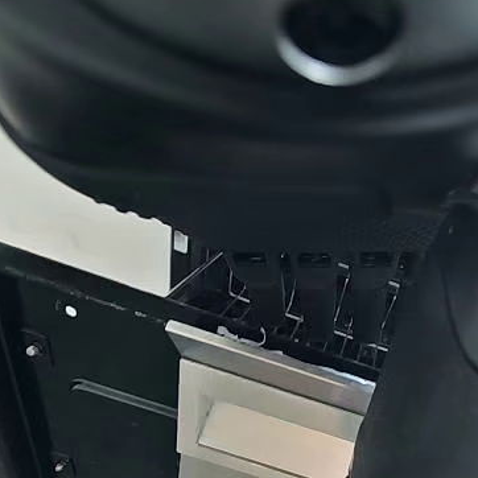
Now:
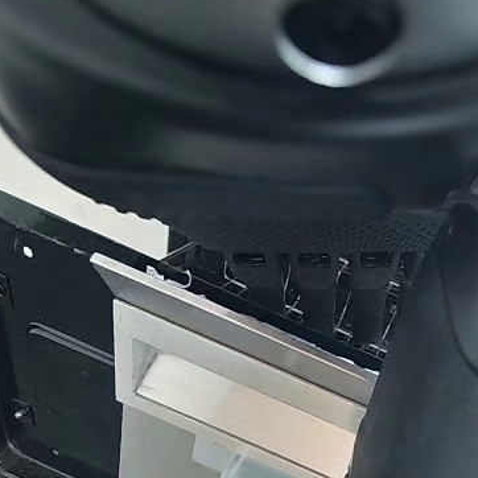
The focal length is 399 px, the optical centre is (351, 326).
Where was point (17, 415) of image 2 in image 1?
[58, 468]
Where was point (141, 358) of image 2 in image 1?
[204, 411]
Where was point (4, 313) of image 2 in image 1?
[38, 370]
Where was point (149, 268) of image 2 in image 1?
[221, 329]
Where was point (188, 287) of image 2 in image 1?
[261, 345]
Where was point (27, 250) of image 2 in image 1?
[70, 309]
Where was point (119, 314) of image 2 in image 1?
[185, 373]
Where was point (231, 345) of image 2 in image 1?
[306, 395]
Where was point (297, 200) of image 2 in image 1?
on the gripper
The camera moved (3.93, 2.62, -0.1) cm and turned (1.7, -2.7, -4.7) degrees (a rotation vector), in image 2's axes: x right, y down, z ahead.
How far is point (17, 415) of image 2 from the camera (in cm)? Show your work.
Same point in image 1: (58, 468)
Lens distortion: small
With the camera's turn undone = (58, 468) rotated by (-1.7, 2.7, 4.7) degrees = (73, 453)
Shift in x = 73 - 17 = 56 px
Pixels from centre = 73 - 351 = -278 px
Depth = (focal length × move right - pixels from centre × move ahead) / shift = (399 × 3.93 - (-278) × (-0.1)) / 56 = (1568.07 - 27.8) / 56 = 1540.27 / 56 = 27.5 cm
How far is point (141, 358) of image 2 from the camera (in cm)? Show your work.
Same point in image 1: (204, 411)
Lens distortion: small
With the camera's turn undone = (204, 411) rotated by (-1.7, 2.7, 4.7) degrees = (217, 410)
Shift in x = 217 - 141 = 76 px
Pixels from centre = 217 - 351 = -134 px
Depth = (focal length × move right - pixels from centre × move ahead) / shift = (399 × 3.93 - (-134) × (-0.1)) / 76 = (1568.07 - 13.4) / 76 = 1554.67 / 76 = 20.5 cm
